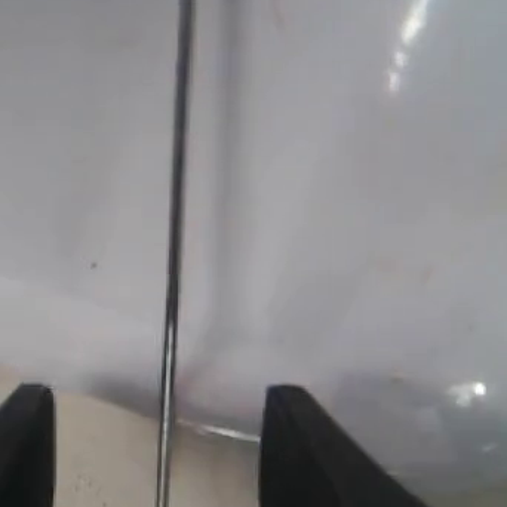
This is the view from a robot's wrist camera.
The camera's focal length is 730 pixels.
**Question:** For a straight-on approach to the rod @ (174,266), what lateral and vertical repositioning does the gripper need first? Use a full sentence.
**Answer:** Aligning the claw with the rod @ (174,266) in the gripper frame takes 0.3 centimeters to the right and 2.2 centimeters up.

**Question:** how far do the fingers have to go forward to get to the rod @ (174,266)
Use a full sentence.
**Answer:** The along-axis distance from the fingertips to the rod @ (174,266) works out to 2.0 centimeters.

